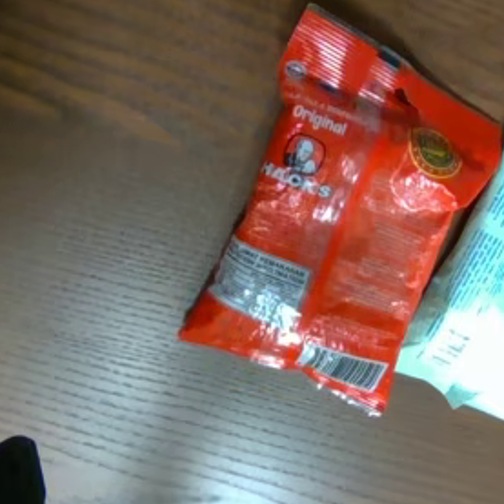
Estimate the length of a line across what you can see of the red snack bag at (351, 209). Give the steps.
True span ≈ 15.0 cm
Edges: (291, 366), (408, 64)
Span in the image = √((408 - 291)² + (366 - 64)²) = 324 px
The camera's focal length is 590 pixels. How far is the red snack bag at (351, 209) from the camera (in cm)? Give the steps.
Distance from the camera = focal length × true span / span in the image = 590 × 15.0 / 324 = 27.3 cm
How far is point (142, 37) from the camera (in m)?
0.273
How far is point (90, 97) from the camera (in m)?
0.278
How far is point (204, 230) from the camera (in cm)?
29.6
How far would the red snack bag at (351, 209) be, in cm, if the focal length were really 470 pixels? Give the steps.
Distance from the camera = focal length × true span / span in the image = 470 × 15.0 / 324 = 21.8 cm
